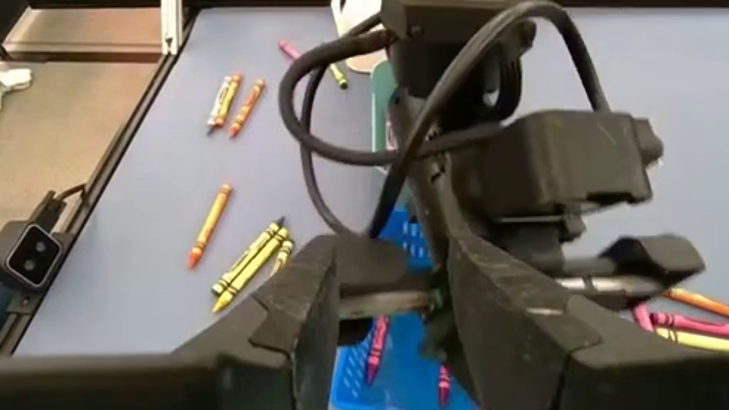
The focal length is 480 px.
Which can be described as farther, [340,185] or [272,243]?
[340,185]

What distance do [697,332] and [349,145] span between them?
326 mm

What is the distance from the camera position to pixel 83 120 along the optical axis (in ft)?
5.641

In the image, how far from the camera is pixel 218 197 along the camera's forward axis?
454mm

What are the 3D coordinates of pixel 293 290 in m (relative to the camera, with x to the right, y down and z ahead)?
(-0.011, 0.014, 0.077)

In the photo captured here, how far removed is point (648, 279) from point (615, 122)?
0.088 metres

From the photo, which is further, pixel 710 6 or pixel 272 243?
pixel 710 6

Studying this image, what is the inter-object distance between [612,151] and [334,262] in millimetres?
123

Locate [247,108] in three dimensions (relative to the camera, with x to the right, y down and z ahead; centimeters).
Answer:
(-13.0, -10.7, 52.3)

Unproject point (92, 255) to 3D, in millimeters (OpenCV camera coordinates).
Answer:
(-251, 46, 434)

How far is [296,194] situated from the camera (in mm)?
460

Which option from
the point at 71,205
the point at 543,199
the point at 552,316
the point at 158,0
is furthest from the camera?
the point at 158,0

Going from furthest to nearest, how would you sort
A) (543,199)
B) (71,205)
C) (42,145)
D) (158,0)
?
(42,145), (158,0), (71,205), (543,199)

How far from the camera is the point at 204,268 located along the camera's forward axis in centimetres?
41.9

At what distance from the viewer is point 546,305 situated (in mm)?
72

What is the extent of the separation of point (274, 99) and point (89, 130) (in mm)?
1462

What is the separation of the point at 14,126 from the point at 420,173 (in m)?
2.045

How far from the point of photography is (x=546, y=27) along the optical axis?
0.584 m

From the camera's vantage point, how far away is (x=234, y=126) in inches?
20.09

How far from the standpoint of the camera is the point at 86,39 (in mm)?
2029

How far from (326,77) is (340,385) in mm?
361

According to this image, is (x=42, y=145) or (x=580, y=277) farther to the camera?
(x=42, y=145)

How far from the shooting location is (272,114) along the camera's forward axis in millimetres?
525
